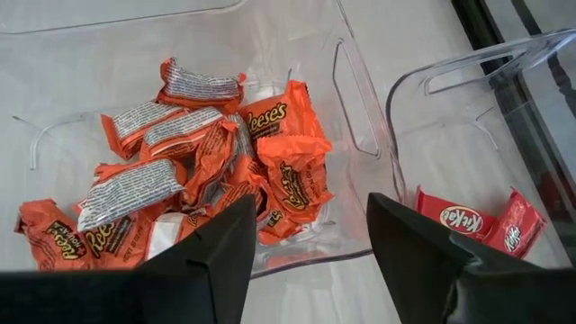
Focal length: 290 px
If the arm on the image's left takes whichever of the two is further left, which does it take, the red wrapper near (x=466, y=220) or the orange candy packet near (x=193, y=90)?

the orange candy packet

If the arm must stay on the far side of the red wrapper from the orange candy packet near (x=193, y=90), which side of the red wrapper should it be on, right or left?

right

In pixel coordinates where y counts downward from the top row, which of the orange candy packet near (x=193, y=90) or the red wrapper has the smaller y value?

the orange candy packet

